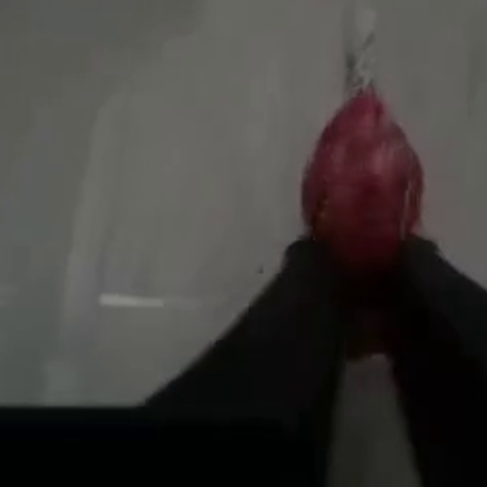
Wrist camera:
- width across the small red sweet seen at column 363, row 183 (inches): 0.8
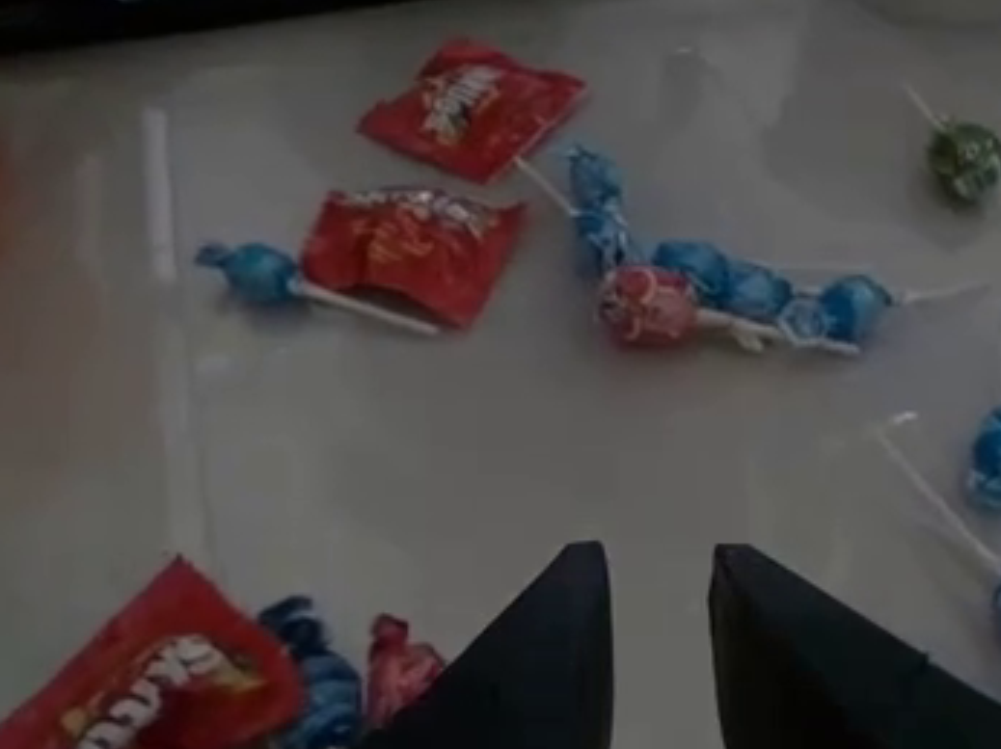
- width across the small red candy seen at column 643, row 299 (inches): 1.2
